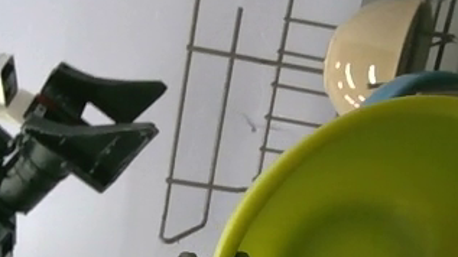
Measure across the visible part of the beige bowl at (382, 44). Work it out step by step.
True size ≈ 8.9 cm
Edge pixels: (324, 79), (429, 15)
Size in pixels = √((429 − 324)² + (79 − 15)²) = 123 px
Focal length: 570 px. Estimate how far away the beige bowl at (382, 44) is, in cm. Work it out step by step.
Depth = focal length × true size / size in pixels = 570 × 8.9 / 123 = 41.2 cm
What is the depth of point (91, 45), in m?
0.94
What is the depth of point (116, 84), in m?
0.64
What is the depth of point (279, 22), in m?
0.94
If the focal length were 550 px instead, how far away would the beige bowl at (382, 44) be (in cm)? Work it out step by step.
Depth = focal length × true size / size in pixels = 550 × 8.9 / 123 = 39.8 cm
